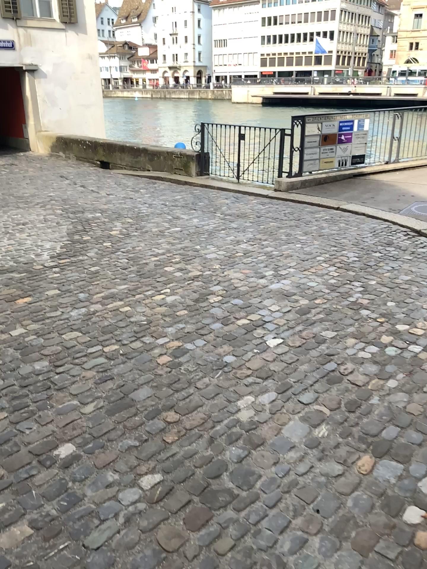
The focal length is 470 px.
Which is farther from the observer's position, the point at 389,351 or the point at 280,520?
the point at 389,351

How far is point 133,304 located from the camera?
3537 mm

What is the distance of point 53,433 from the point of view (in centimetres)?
218

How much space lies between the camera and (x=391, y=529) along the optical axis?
172 centimetres

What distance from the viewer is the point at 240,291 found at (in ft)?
12.5

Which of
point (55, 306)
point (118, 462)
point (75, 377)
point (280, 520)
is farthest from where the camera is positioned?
point (55, 306)

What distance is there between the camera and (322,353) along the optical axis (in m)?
2.90

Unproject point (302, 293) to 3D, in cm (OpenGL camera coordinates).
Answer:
(72, -12, -380)

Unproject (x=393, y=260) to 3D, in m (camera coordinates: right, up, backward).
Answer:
(1.75, 0.18, -4.59)

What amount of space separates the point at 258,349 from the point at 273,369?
237mm

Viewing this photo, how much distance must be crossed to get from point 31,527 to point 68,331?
1.55m

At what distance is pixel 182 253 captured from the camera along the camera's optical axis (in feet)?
15.4

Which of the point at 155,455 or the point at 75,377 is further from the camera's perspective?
the point at 75,377

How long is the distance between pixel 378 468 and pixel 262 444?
0.49 m

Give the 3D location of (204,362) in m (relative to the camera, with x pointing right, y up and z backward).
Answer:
(-0.05, -0.49, -2.77)

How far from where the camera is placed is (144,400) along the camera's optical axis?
2.42m

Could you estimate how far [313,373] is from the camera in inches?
106

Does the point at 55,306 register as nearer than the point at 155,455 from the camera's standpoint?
No

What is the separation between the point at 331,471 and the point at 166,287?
2205 millimetres

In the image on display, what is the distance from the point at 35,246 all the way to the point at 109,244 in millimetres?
735

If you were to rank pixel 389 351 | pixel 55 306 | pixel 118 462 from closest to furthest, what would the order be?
pixel 118 462 < pixel 389 351 < pixel 55 306

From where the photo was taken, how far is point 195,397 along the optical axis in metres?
2.45

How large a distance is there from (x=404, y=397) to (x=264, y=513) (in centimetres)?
109
